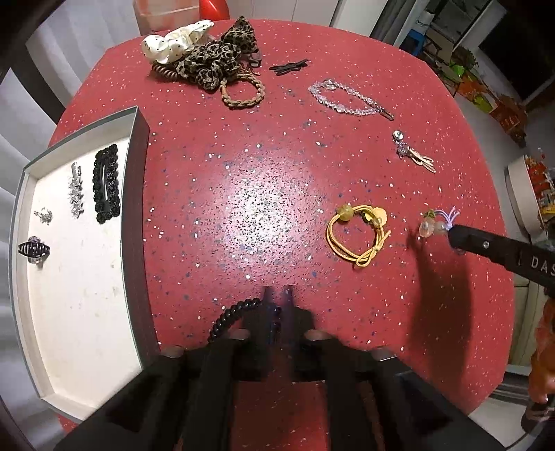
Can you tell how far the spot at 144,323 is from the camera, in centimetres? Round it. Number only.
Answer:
12
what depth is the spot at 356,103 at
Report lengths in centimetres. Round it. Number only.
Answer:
21
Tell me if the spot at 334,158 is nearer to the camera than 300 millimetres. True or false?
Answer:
true
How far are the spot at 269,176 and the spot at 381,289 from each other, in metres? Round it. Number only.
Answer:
0.14
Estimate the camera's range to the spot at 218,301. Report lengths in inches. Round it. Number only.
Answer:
6
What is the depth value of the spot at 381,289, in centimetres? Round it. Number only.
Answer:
16
